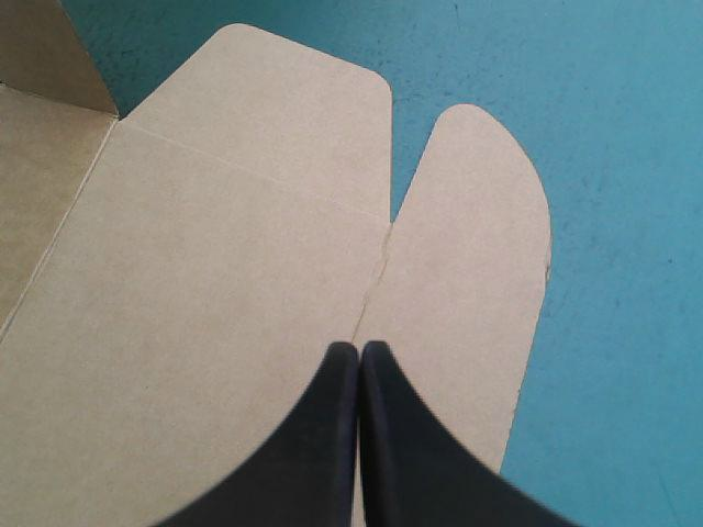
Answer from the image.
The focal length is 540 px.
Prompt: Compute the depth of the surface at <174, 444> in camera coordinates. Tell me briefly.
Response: 29.8cm or so.

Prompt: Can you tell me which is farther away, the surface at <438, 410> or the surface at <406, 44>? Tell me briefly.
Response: Probably the surface at <406, 44>.

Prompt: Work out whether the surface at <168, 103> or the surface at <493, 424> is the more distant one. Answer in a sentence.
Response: The surface at <168, 103> is the more distant one.

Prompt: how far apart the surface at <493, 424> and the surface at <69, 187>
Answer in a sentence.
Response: They're about 29.3cm apart.

